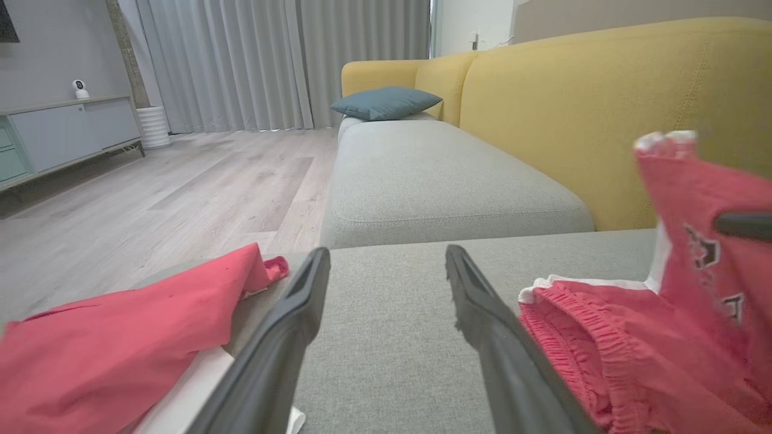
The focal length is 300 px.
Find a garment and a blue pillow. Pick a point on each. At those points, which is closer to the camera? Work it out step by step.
Garment: at (98, 354), depth ≈ 17.9 cm
Blue pillow: at (389, 103), depth ≈ 154.8 cm
Comparison: 17.9 < 154.8
Answer: garment
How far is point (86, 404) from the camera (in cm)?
16.1
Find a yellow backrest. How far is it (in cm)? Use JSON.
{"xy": [569, 94], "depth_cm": 70.6}
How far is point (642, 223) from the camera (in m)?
0.56
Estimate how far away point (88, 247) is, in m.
1.13
